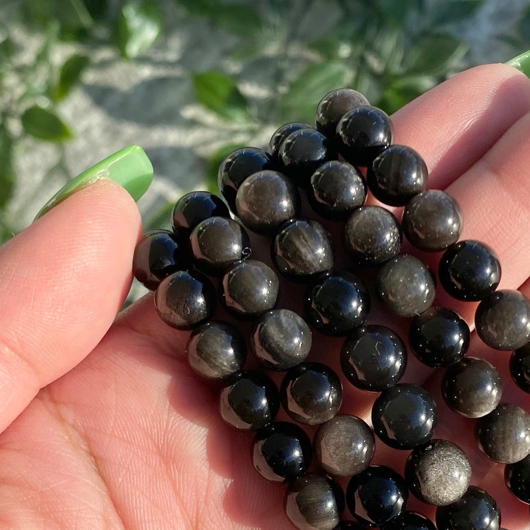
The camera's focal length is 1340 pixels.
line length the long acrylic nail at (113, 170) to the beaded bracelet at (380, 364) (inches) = 2.0
